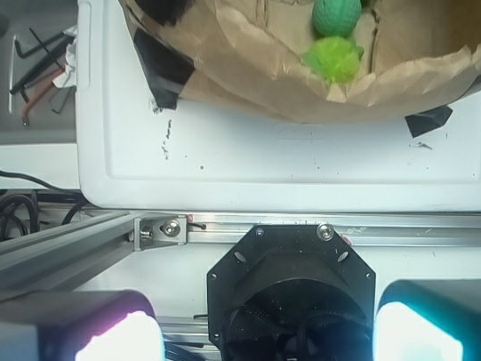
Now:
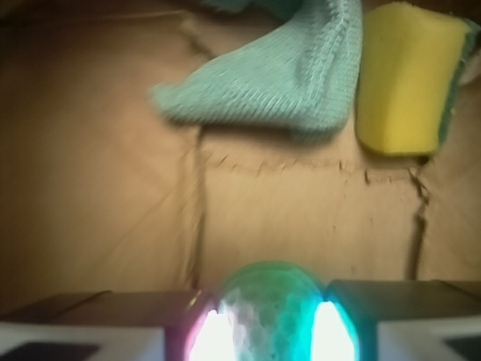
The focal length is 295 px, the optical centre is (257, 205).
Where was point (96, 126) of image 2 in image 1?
out of view
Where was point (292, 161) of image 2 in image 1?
[309, 0]
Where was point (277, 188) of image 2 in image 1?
[302, 13]
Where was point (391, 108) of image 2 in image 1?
out of view
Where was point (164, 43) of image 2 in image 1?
out of view
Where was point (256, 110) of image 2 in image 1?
out of view
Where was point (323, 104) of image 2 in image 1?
out of view
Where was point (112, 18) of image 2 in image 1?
out of view
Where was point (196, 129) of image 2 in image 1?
out of view
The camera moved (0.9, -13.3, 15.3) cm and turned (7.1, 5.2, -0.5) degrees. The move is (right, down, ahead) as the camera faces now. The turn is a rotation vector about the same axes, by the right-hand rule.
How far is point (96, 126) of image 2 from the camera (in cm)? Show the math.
In image 1: out of view, so can't triangulate
Depth by eye ≈ 11.8 cm
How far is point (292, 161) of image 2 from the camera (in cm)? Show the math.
In image 1: (309, 0)
Lens distortion: too large to triangulate
Depth by eye ≈ 12.8 cm
